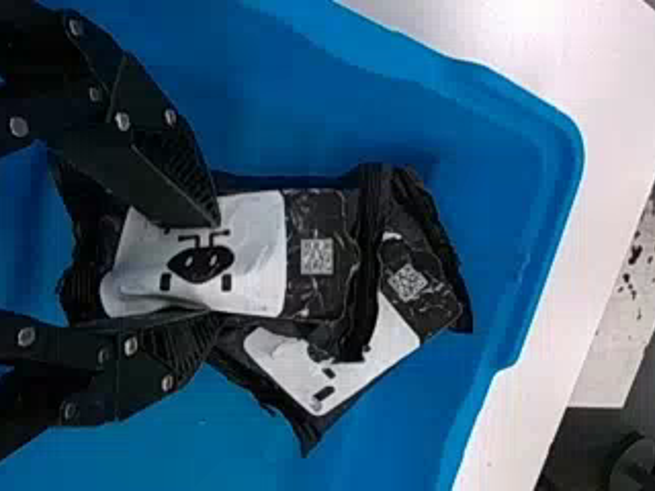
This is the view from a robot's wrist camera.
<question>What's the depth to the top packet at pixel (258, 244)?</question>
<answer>16.6 centimetres</answer>
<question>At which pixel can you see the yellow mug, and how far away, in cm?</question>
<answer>no yellow mug visible</answer>
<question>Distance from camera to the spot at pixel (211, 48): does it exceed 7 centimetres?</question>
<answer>yes</answer>
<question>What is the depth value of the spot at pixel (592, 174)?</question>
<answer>30.1 centimetres</answer>
